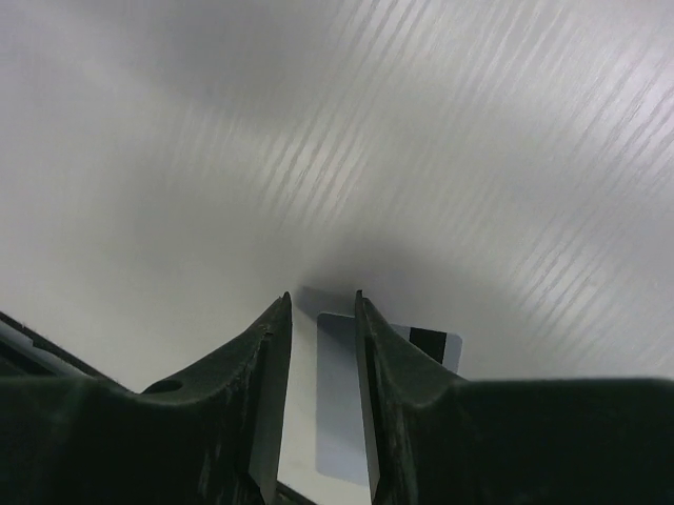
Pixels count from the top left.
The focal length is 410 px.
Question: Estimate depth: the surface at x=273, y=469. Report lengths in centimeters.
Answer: I'd say 10.9 centimeters.

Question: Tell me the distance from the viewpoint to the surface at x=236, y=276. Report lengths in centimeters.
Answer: About 15.5 centimeters.

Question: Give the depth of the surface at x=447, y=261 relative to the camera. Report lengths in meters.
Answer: Maybe 0.131 meters.

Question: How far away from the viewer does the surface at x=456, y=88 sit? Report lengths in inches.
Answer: Roughly 4.4 inches from the viewpoint.

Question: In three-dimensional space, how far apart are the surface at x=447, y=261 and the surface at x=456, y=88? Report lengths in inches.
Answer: Looks like 2.0 inches.

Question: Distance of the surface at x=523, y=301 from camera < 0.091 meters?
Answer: no

